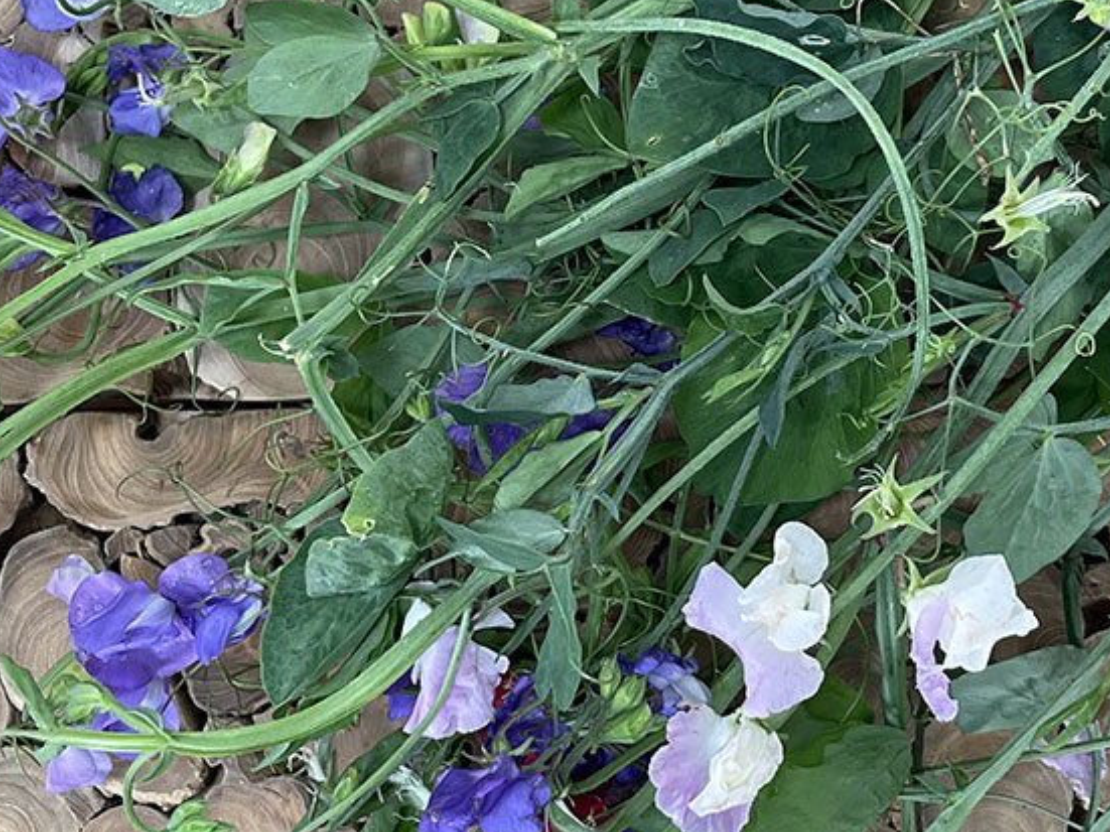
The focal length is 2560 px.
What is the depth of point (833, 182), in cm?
54.4
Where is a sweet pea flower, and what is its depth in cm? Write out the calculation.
Pixel: (770, 621)
Endpoints: (764, 716), (782, 526)
Size in the image = sqrt((782 - 764)**2 + (716 - 526)**2) = 191 px
Real size ~ 3.8 cm
Distance = focal length * real size / size in the image = 2560 * 3.8 / 191 = 50.9 cm
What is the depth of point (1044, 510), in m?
0.521
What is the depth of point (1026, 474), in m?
0.524
